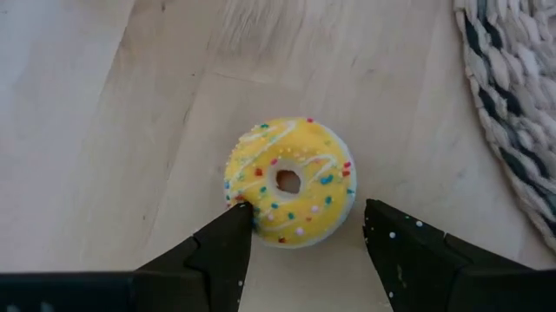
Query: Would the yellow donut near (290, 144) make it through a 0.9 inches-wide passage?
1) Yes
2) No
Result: 2
